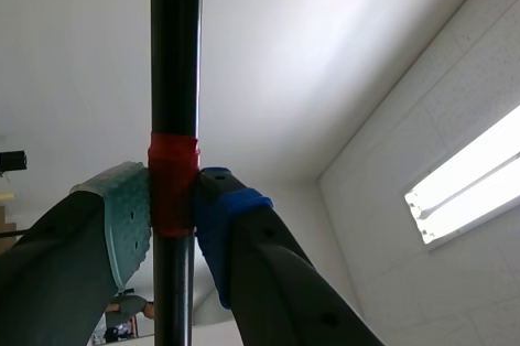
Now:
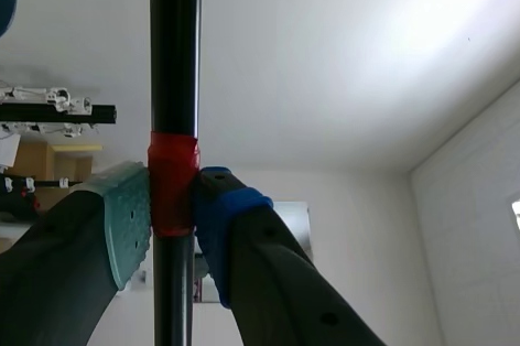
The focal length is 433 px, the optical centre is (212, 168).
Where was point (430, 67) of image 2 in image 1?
[319, 83]
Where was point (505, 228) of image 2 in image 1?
[402, 218]
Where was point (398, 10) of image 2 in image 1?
[284, 36]
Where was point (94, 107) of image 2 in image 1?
[1, 155]
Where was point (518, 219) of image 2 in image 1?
[411, 208]
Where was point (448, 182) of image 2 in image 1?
[351, 183]
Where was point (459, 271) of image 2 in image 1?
[372, 263]
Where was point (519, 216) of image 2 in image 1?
[411, 205]
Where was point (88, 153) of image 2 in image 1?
[0, 203]
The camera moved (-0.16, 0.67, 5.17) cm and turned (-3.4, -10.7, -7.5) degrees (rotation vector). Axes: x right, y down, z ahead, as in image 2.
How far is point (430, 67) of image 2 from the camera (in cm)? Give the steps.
Same point in image 1: (319, 83)
Lens distortion: small
With the camera's turn undone = (319, 83) rotated by (3.4, 10.7, 7.5) degrees = (425, 71)
Disparity in x = 425 − 430 = -5 px, too small to triangulate
Depth ≈ 180.6 cm
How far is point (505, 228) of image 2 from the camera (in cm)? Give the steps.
Same point in image 1: (402, 218)
Lens distortion: small
With the camera's turn undone = (402, 218) rotated by (3.4, 10.7, 7.5) degrees = (499, 228)
Disparity in x = 499 − 505 = -6 px, too small to triangulate
Depth ≈ 193.4 cm
